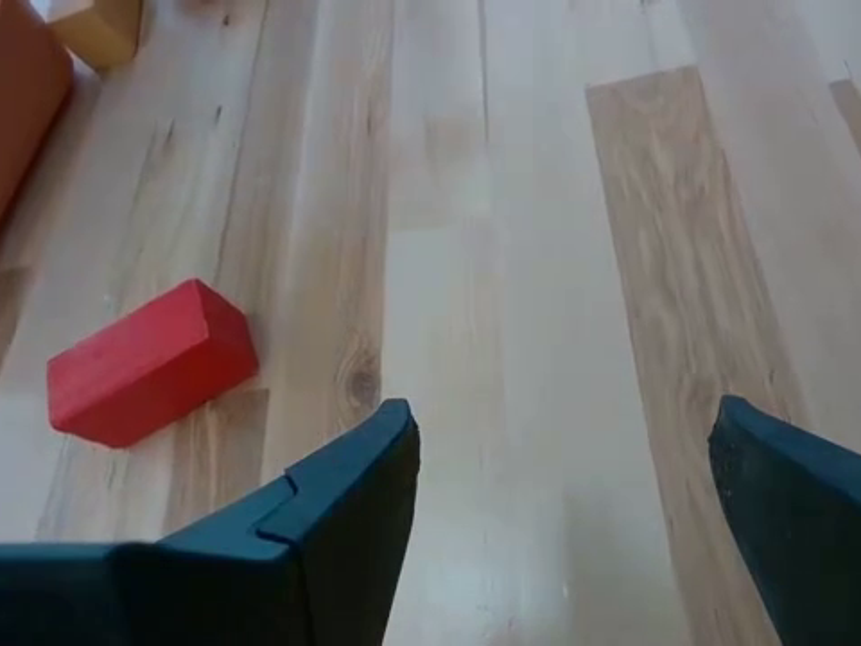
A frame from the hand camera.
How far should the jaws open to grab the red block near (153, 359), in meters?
About 0.042m across.
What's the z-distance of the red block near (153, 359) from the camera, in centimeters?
Estimated at 19.5cm.
